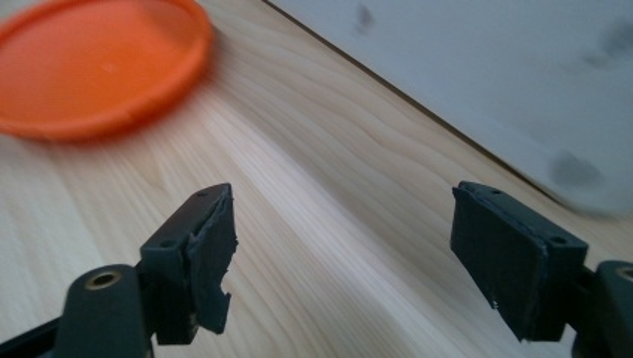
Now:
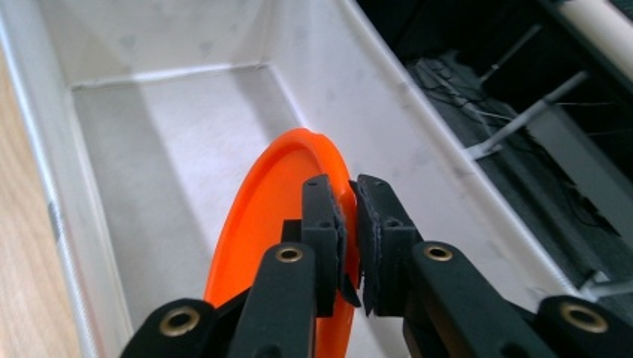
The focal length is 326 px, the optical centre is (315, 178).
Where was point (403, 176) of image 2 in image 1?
out of view
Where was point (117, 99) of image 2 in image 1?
out of view
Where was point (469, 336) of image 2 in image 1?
on the gripper
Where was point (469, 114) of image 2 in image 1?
out of view
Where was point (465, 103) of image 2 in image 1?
out of view
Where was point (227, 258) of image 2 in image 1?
out of view
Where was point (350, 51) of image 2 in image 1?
out of view
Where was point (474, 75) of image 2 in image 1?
out of view
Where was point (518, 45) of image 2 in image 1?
out of view
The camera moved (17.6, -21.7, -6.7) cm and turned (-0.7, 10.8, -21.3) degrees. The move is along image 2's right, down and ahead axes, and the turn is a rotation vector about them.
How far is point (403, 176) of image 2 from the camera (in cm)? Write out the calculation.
Match in image 1: out of view, so can't triangulate
Estimated depth ≈ 33.8 cm
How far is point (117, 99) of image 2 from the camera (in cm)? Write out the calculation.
Match in image 1: out of view, so can't triangulate
Estimated depth ≈ 39.1 cm
